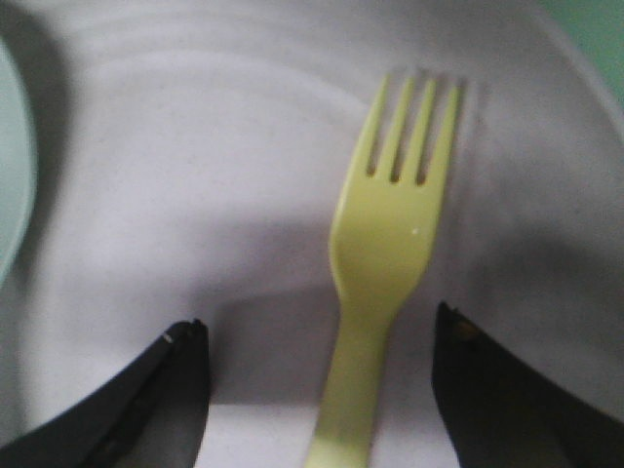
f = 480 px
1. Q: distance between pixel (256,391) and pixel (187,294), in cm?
I get 3.3 centimeters.
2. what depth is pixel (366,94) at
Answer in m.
Pixel (366,94) sits about 0.121 meters away.
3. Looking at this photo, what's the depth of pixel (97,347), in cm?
That's 13.6 centimeters.
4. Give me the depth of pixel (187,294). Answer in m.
The depth is 0.132 meters.
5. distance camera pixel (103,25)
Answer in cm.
12.3 centimeters or so.
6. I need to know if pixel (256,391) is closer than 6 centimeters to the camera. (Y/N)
N
